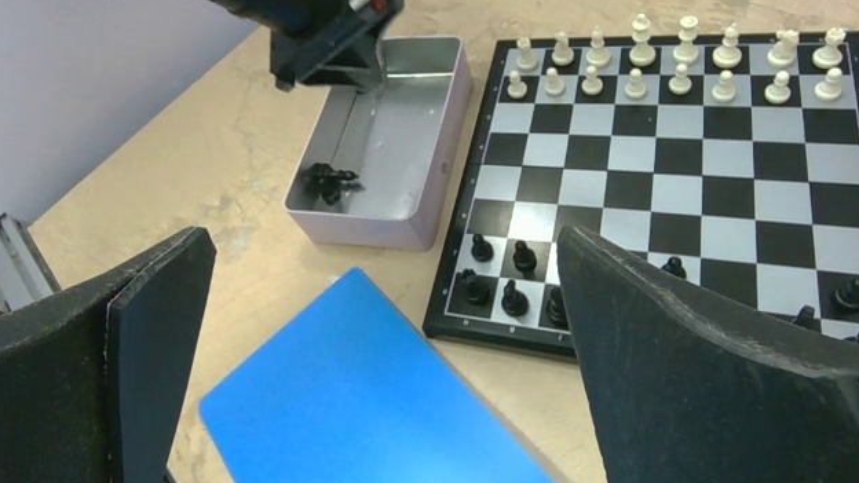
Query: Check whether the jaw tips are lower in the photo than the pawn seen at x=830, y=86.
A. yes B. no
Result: A
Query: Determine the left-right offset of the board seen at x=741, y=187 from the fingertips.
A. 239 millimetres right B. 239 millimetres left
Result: A
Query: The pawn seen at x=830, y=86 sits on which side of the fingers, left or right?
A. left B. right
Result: B
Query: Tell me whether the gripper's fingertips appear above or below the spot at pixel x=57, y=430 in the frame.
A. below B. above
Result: B
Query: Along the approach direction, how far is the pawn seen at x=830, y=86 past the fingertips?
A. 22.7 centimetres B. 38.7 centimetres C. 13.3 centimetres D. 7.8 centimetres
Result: A
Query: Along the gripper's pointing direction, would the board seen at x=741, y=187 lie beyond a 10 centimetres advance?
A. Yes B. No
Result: A
